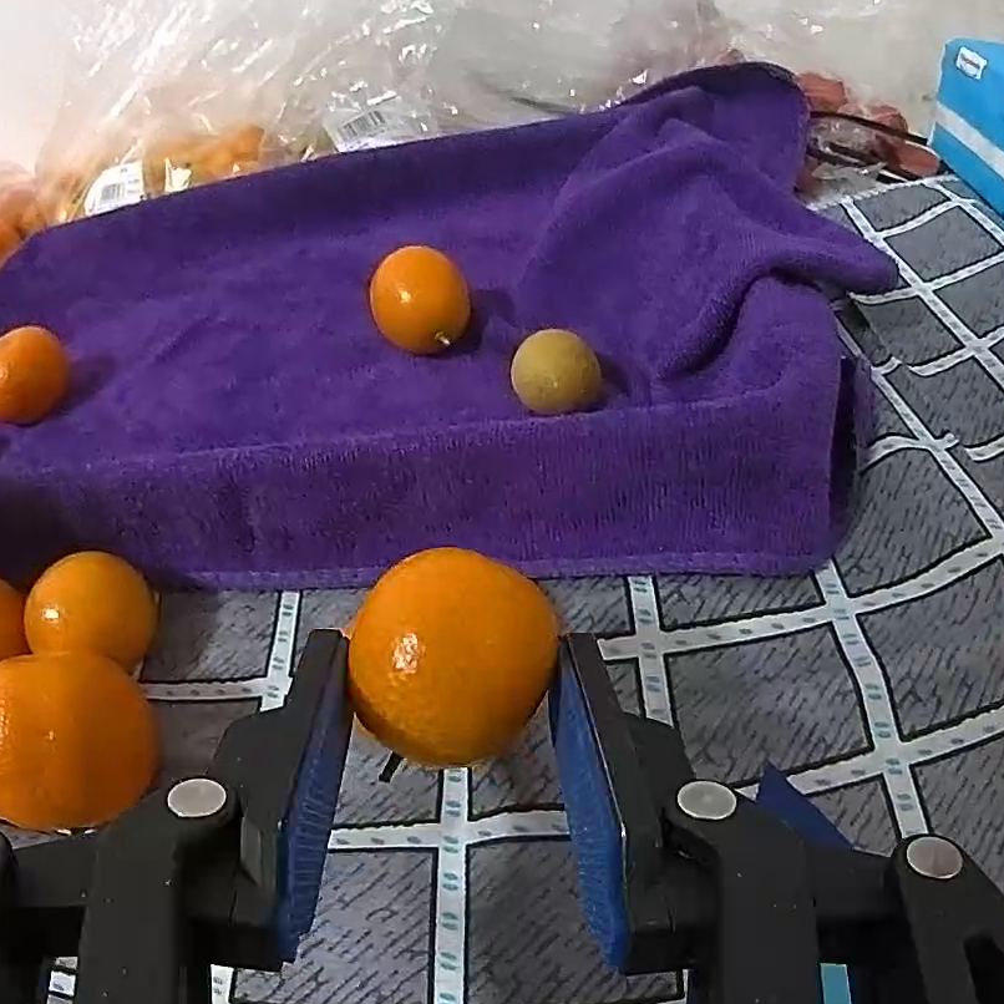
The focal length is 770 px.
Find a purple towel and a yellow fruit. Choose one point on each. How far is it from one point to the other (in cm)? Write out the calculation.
Purple towel: at (233, 379), depth: about 25.8 cm
Yellow fruit: at (454, 637), depth: about 10.5 cm
Offset in the image plane: about 9.2 cm
Depth offset = 25.8 - 10.5 = 15.3 cm
Straight-line distance = sqrt(offset in the image plane^2 + depth offset^2) = sqrt(9.2^2 + 15.3^2) = 17.9 cm
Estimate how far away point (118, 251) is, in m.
0.342
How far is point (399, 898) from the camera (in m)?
0.122
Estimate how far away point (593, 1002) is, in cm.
10.1
